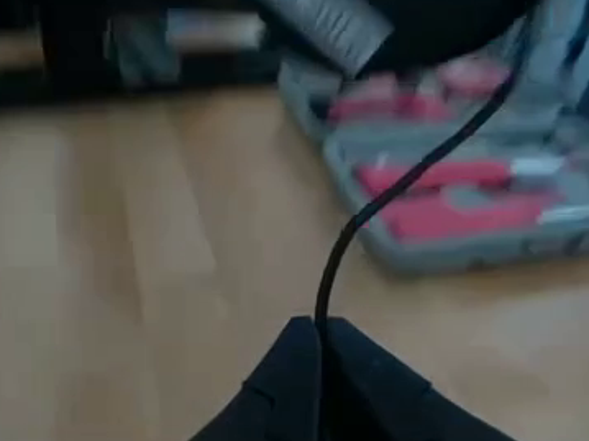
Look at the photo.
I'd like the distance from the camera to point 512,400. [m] roughly 0.241 m
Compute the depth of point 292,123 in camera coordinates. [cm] roughly 44.7 cm
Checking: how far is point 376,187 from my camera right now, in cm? roughly 33.3 cm
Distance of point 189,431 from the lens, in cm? roughly 22.0 cm
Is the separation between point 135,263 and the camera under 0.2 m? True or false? false
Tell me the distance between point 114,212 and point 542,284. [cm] roughly 26.1 cm
